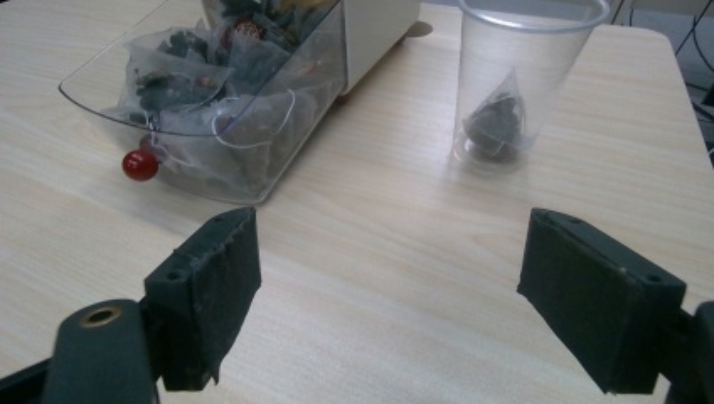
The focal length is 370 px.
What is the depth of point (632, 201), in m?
0.216
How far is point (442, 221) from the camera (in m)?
0.208
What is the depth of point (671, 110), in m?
0.277
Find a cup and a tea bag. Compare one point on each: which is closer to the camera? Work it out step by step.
Cup: at (524, 36), depth ≈ 16.3 cm
Tea bag: at (494, 130), depth ≈ 20.9 cm
Comparison: 16.3 < 20.9
Closer: cup
